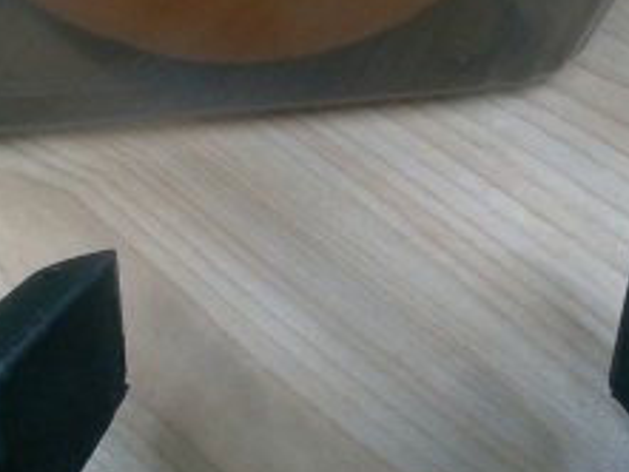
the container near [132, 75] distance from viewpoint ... 127 mm
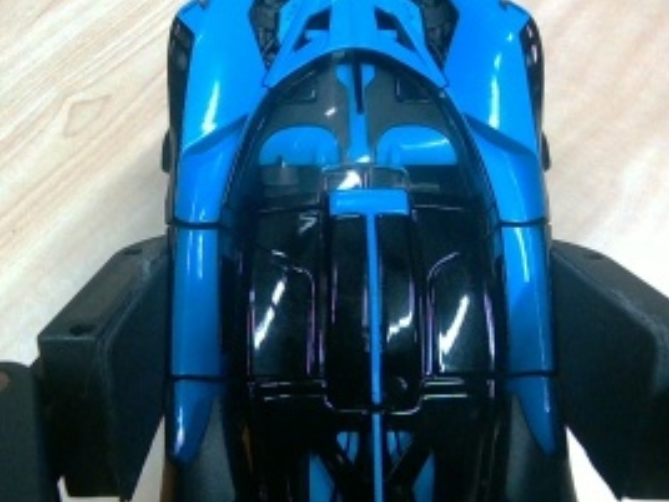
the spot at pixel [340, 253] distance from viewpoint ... 81 mm
